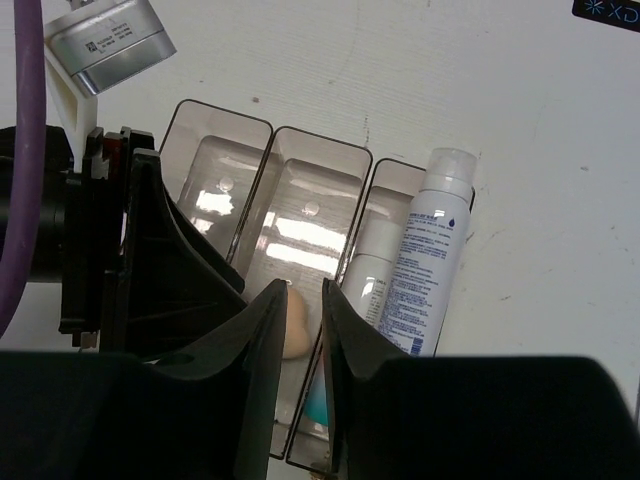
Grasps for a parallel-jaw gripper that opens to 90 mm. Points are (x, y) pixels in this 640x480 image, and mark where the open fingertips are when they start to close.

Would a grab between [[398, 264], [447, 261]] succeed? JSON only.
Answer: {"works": false, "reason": "too_narrow"}

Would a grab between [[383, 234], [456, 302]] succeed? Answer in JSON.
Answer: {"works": true}

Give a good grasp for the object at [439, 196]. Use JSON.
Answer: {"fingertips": [[382, 235], [467, 259]]}

